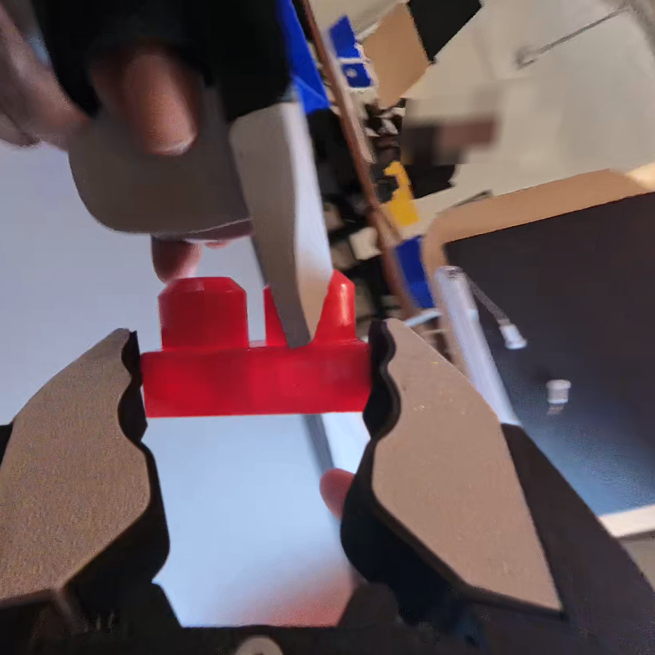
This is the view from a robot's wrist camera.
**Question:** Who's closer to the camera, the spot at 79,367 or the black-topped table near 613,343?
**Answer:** The spot at 79,367 is closest.

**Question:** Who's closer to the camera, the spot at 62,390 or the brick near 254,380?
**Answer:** The spot at 62,390 is closest.

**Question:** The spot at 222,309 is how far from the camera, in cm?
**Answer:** Close to 11.5 cm.

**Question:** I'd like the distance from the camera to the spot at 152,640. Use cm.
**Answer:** I'd say 4.6 cm.

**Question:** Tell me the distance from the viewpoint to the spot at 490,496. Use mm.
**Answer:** Somewhere near 77 mm.

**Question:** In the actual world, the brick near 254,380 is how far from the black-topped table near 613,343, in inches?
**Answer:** 17.8 in

